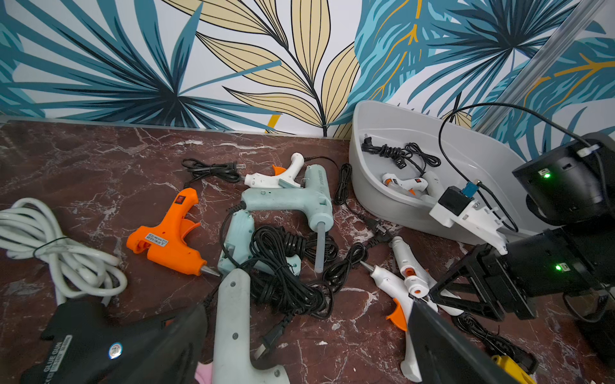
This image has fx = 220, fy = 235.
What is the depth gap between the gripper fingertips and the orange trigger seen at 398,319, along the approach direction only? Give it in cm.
13.5 cm
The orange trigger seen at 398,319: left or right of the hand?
right
